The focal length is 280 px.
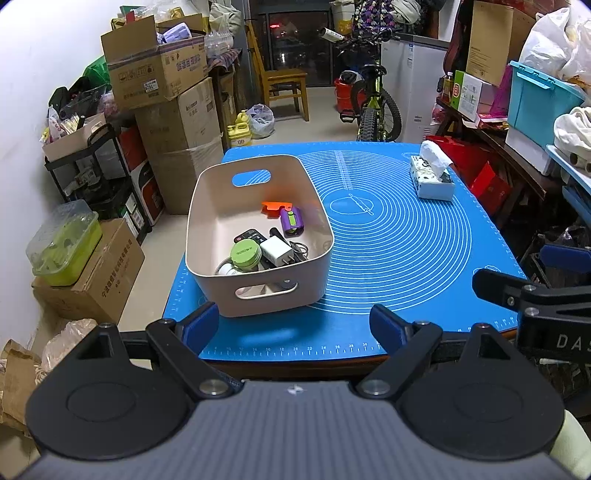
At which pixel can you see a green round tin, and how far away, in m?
[245, 254], 0.424 m

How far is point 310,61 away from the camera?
287.8 centimetres

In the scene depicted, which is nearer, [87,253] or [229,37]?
[87,253]

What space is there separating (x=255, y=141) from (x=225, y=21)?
0.98 meters

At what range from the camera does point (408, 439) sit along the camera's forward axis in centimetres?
4.0

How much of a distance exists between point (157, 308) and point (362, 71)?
4.255ft

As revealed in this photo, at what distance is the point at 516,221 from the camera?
2.782 ft

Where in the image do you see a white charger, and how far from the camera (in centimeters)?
(276,254), 43.4 centimeters

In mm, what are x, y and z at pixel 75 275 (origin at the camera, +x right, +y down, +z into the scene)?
(-787, 116, 732)

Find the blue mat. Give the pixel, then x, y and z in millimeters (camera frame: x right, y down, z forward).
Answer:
[399, 250], at (189, 16, 493)

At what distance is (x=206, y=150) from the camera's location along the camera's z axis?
1.25 metres

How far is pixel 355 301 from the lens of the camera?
0.42 meters

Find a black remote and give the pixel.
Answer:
[248, 233]

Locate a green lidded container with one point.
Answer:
[64,242]

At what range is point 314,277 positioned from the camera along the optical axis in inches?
14.20

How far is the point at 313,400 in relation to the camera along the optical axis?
0.06m

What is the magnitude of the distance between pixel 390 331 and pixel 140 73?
1144 mm

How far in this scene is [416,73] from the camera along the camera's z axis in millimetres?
1356

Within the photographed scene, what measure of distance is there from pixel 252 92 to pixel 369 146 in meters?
1.83

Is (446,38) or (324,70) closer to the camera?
(446,38)

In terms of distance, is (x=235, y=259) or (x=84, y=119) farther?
(x=84, y=119)

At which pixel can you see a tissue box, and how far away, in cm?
(431,177), 58.2 cm

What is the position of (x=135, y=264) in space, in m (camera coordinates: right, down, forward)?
(-0.715, 0.097, 1.052)
